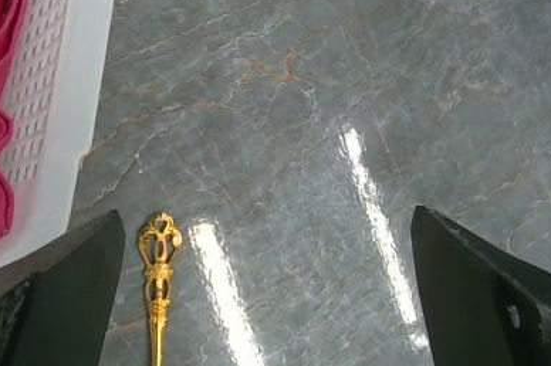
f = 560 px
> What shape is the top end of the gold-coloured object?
It has an ornate, openwork shape made of curved loops.
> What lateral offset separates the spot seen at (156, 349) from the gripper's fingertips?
65 millimetres to the left
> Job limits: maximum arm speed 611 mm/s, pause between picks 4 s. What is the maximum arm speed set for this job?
The maximum arm speed is 611 mm/s.
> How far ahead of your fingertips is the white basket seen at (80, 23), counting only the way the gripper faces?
about 107 millimetres
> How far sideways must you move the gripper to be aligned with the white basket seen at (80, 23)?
77 millimetres to the left
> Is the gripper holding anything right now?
No, the gripper's jaws are open with nothing between them but the bare surface beyond.
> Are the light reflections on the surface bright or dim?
Bright
